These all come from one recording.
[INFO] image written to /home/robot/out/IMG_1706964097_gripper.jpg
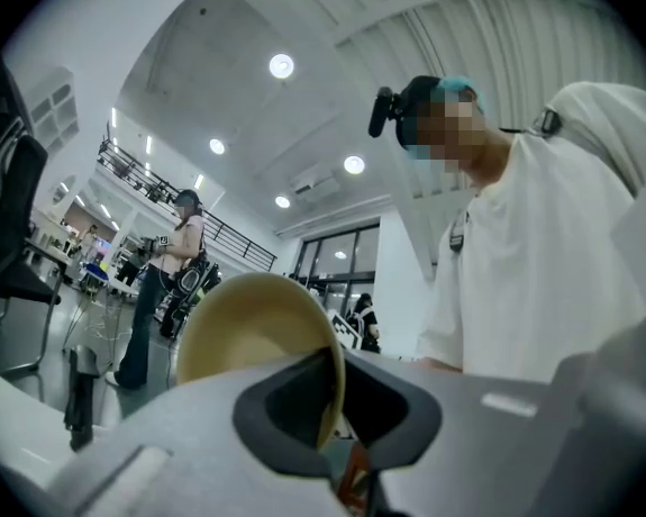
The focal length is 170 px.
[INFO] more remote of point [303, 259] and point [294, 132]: point [303, 259]
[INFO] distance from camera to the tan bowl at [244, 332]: 0.4 feet
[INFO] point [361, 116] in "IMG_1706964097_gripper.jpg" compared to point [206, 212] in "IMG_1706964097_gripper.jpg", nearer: point [361, 116] in "IMG_1706964097_gripper.jpg"
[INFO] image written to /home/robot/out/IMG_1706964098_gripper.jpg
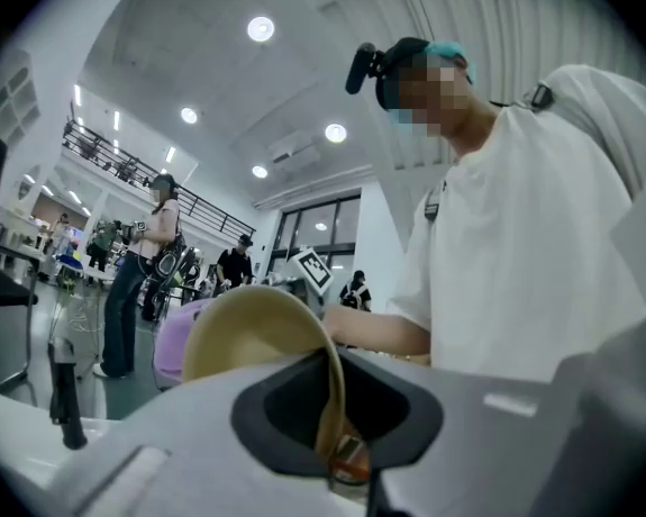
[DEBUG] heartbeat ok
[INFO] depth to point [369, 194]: 14.6 feet
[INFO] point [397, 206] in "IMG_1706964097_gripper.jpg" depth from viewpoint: 6.2 feet
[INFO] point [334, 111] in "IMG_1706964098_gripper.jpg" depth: 12.2 feet
